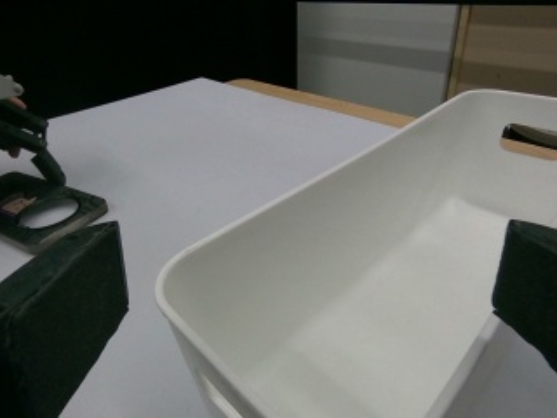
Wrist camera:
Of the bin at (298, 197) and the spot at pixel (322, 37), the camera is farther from the spot at pixel (322, 37).
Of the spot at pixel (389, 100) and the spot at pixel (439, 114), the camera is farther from the spot at pixel (389, 100).
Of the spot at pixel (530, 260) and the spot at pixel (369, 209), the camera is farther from the spot at pixel (369, 209).
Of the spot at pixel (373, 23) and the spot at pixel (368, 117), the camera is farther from the spot at pixel (373, 23).
